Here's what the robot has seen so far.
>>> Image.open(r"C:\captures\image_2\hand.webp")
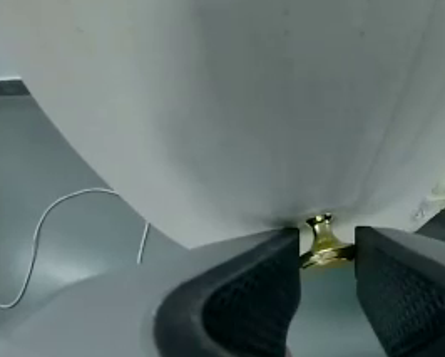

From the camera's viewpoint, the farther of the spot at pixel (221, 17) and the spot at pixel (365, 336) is the spot at pixel (365, 336).
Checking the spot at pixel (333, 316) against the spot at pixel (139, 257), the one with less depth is the spot at pixel (333, 316).
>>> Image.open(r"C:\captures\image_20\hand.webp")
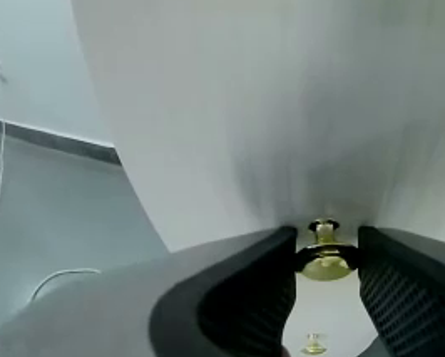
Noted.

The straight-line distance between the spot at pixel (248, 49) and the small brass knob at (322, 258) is 0.079 m.
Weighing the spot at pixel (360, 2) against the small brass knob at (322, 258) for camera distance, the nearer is the spot at pixel (360, 2).
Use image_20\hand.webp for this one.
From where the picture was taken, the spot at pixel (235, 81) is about 0.070 m away.
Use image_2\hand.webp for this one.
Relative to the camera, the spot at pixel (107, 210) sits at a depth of 0.823 m.
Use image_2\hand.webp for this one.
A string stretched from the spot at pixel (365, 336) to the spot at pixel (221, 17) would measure 0.719 m.
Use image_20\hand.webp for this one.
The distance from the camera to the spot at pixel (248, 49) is 0.062 m.
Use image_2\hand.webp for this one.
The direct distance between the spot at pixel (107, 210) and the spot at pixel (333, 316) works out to 0.685 m.
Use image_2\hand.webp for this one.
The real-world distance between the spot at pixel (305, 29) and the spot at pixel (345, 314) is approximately 0.698 m.
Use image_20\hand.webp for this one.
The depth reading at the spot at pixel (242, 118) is 0.078 m.
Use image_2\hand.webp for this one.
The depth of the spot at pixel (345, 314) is 0.575 m.
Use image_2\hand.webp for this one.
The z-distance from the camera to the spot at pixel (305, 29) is 0.057 m.
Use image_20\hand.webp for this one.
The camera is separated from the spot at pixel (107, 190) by 1.059 m.
